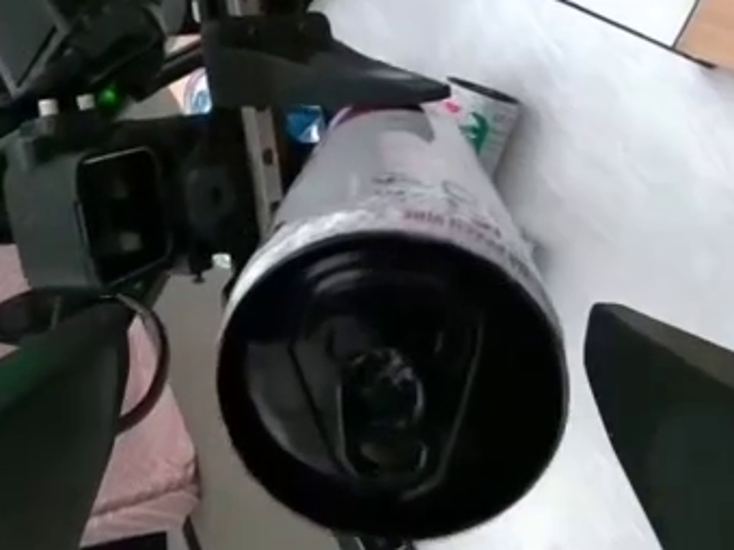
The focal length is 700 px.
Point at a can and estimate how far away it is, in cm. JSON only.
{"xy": [393, 372], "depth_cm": 11.2}
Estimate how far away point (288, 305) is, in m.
0.114
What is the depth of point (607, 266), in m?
0.467
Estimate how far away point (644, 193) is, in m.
0.449
